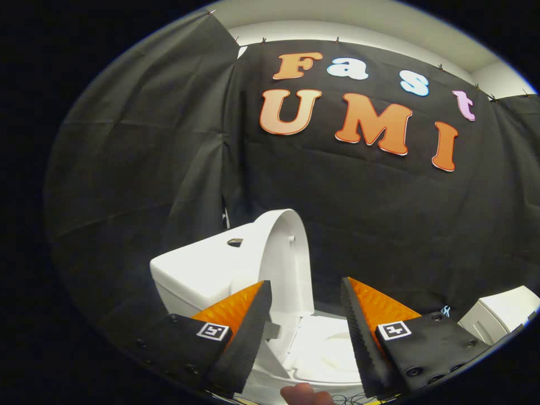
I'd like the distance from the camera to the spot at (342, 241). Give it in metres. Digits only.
0.999

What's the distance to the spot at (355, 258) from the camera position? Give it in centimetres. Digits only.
98.2

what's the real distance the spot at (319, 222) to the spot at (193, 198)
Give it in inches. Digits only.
30.1

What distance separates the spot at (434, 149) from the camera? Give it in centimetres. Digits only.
67.3

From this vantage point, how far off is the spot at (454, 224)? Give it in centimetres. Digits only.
66.5

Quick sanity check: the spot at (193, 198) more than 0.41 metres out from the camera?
Yep.

